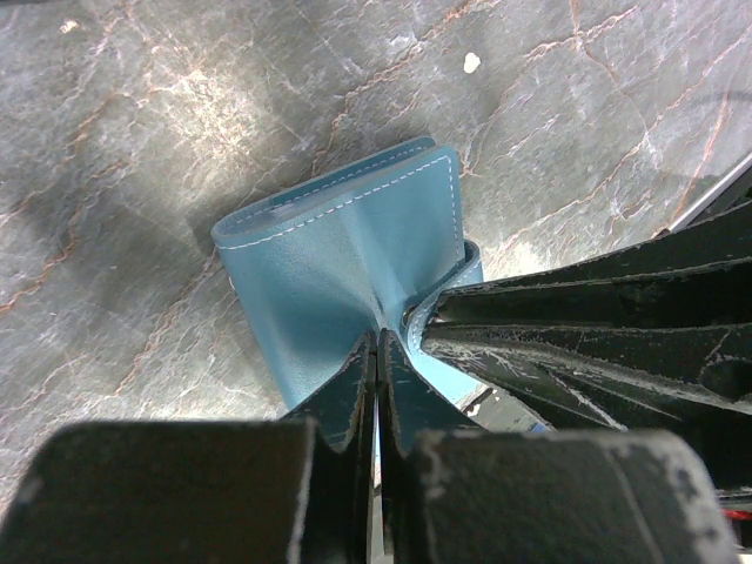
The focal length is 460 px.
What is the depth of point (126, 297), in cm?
11.8
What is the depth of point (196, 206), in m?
0.120
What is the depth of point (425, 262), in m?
0.147
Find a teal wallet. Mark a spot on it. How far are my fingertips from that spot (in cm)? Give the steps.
Where the fingertips would meet: at (376, 344), depth ≈ 14.9 cm
Teal wallet: at (341, 253), depth ≈ 12.8 cm
Ahead = object depth − fingertip depth = 12.8 − 14.9 = -2.1 cm
Right of the fingertips ≈ -1.0 cm
Down from the fingertips ≈ -2.8 cm
Distance = √(ahead² + right² + down²) = √((-2.1)² + (-1.0)² + (-2.8)²) = 3.6 cm
